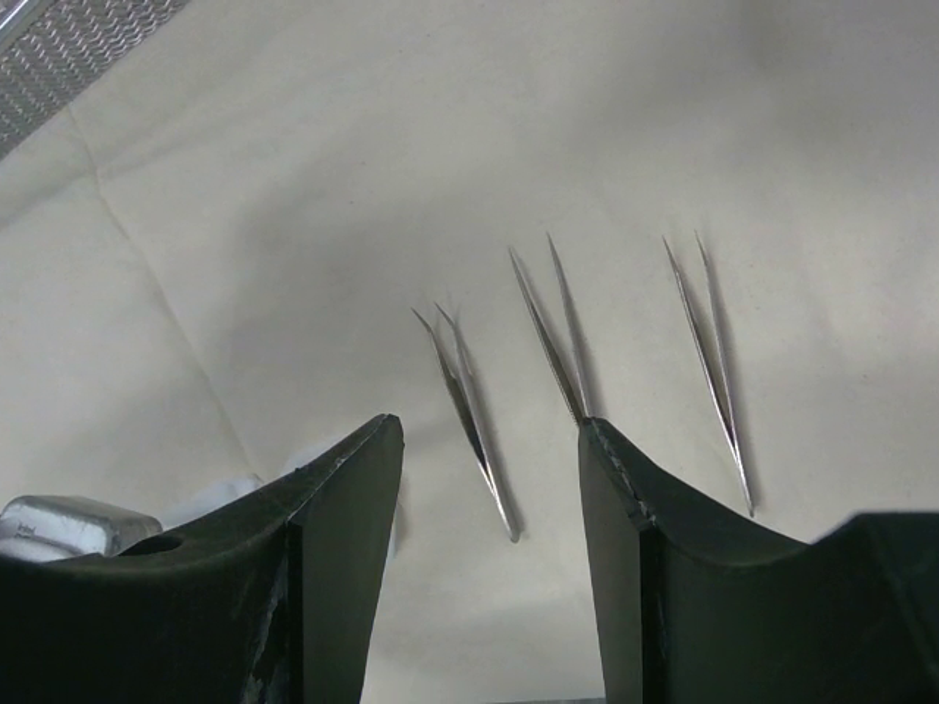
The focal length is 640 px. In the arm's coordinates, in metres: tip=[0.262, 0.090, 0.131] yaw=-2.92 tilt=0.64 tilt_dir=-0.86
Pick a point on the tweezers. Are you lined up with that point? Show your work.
Tweezers: pixel (458, 374)
Where the gripper would land if lowered straight down: (600, 307)
Offset right in the picture ≈ -0.063 m
Offset up in the picture ≈ -0.036 m
Picture right, in the arm's axes = (cos(yaw), sin(yaw)) = (cos(-2.92), sin(-2.92)) = (-0.976, -0.220)
Picture up, in the arm's axes = (-sin(yaw), cos(yaw)) = (0.220, -0.976)
Move = offset right * picture right + offset up * picture up = -0.063 * (-0.976, -0.220) + (-0.036) * (0.220, -0.976) = (0.054, 0.049) m
Goal = tip + move = (0.262, 0.090) + (0.054, 0.049) = (0.316, 0.139) m
Length of the move = sqrt(0.054^2 + 0.049^2) = 0.073 m
Lined up (within 0.02 m)? 0.073 >= 0.02, so no
